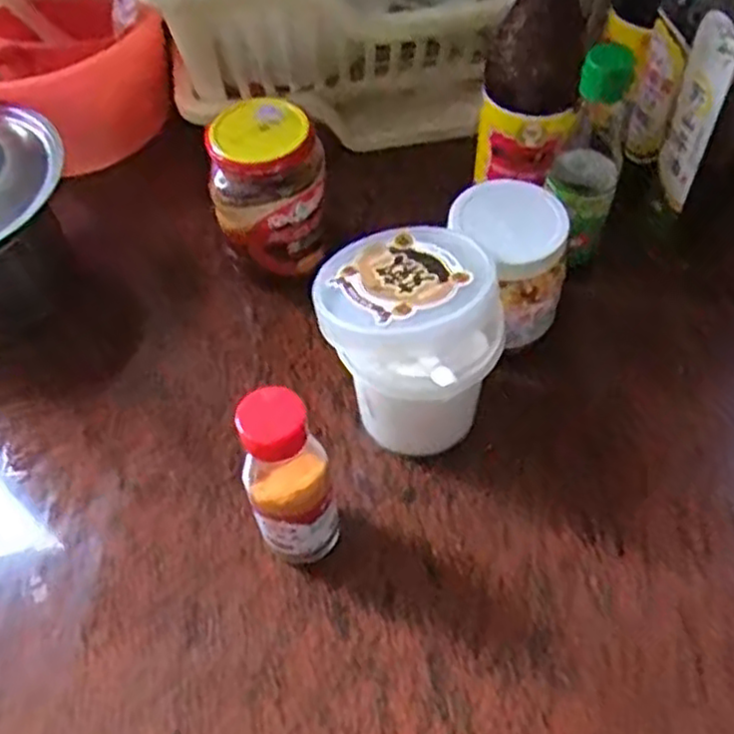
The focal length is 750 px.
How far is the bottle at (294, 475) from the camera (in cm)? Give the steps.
Endpoints: (270, 385), (302, 564)
True size ≈ 9.6 cm
Size in the image = √((302 - 270)² + (564 - 385)²) = 182 px
Distance from the camera = focal length × true size / size in the image = 750 × 9.6 / 182 = 39.6 cm
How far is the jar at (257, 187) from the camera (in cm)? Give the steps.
Endpoints: (260, 98), (277, 276)
True size ≈ 12.3 cm
Size in the image = √((277 - 260)² + (276 - 98)²) = 179 px
Distance from the camera = focal length × true size / size in the image = 750 × 12.3 / 179 = 51.5 cm
